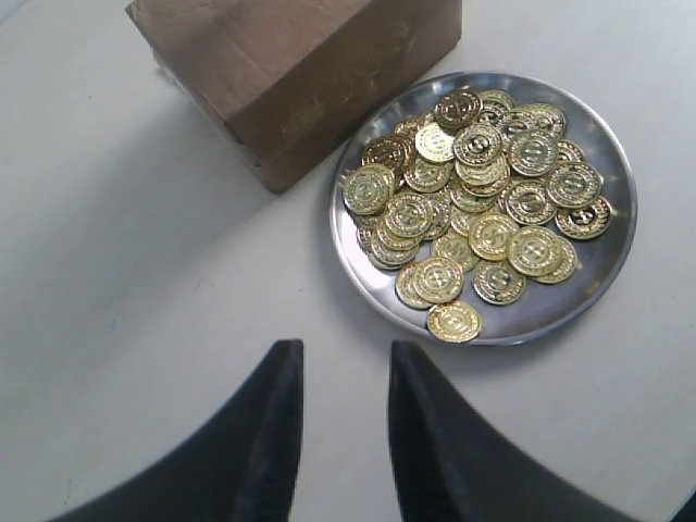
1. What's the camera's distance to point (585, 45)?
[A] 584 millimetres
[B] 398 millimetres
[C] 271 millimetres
[B] 398 millimetres
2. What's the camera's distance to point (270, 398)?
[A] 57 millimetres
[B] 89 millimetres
[B] 89 millimetres
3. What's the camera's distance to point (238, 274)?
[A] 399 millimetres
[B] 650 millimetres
[A] 399 millimetres
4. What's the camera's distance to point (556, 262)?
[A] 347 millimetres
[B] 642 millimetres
[A] 347 millimetres
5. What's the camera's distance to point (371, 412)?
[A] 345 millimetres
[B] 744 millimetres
[A] 345 millimetres
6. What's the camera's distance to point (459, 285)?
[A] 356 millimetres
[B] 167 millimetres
[A] 356 millimetres
